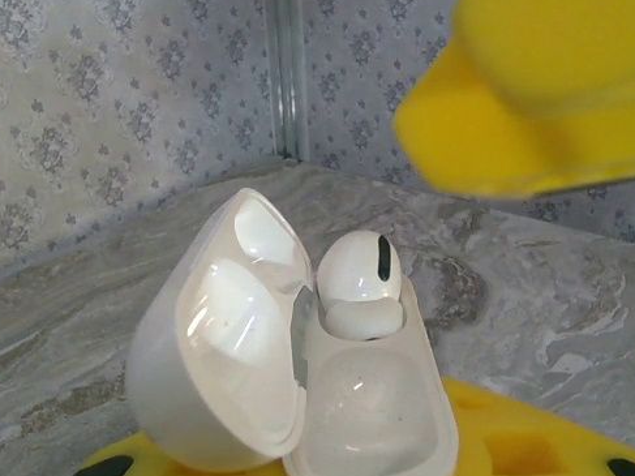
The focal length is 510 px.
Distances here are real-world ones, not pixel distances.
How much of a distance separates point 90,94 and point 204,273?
0.58 metres

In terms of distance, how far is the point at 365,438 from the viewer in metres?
0.06

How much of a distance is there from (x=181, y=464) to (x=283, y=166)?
713 millimetres

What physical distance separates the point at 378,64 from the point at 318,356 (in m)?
0.70

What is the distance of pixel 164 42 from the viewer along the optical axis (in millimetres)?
633

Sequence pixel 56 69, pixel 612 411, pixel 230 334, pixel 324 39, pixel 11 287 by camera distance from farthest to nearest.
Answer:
pixel 324 39 > pixel 56 69 > pixel 11 287 > pixel 612 411 > pixel 230 334

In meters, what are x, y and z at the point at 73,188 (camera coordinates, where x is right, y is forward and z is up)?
(-0.271, 0.585, 0.056)

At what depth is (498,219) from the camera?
600 millimetres

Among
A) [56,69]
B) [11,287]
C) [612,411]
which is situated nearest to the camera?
[612,411]

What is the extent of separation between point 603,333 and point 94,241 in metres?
0.52

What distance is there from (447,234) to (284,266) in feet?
1.68

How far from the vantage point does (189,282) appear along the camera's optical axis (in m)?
0.06

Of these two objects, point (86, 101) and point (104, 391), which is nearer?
point (104, 391)

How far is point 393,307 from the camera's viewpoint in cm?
7.9

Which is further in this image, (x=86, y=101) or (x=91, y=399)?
(x=86, y=101)

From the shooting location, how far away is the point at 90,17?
0.55 m

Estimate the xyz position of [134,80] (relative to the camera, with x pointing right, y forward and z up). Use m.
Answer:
(-0.217, 0.613, 0.188)

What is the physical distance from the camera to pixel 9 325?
0.45m

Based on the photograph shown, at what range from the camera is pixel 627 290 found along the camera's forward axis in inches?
18.58

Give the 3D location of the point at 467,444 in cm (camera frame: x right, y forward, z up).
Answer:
(1.9, 6.4, -2.6)

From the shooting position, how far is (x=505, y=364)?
1.294 ft

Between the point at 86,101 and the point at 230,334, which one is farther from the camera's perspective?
the point at 86,101

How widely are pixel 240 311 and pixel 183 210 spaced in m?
0.59
